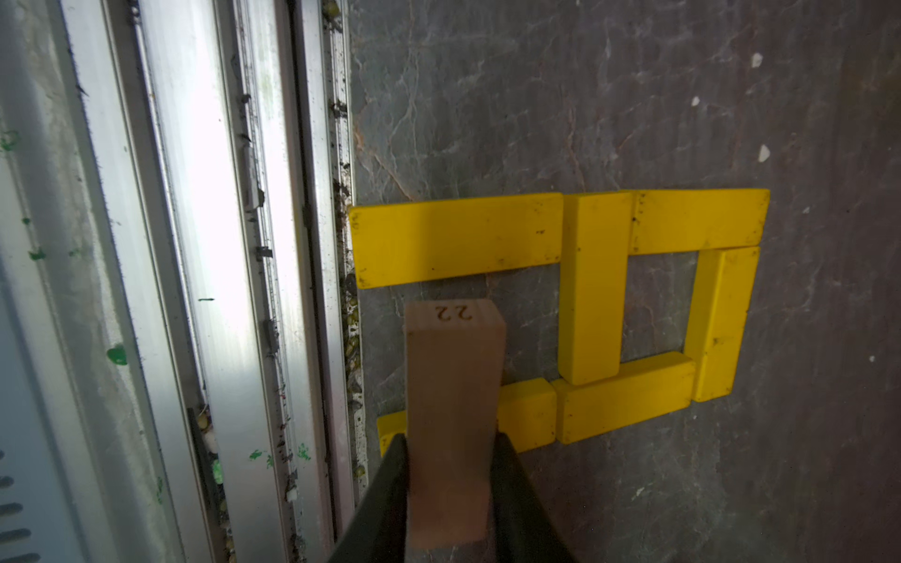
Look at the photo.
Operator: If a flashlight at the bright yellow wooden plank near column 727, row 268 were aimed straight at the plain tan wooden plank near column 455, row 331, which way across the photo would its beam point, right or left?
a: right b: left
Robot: b
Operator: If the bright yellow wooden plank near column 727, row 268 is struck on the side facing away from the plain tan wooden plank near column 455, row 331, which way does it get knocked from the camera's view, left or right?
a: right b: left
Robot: b
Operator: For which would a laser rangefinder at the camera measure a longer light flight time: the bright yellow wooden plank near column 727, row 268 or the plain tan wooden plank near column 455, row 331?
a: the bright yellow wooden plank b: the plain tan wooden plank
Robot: a
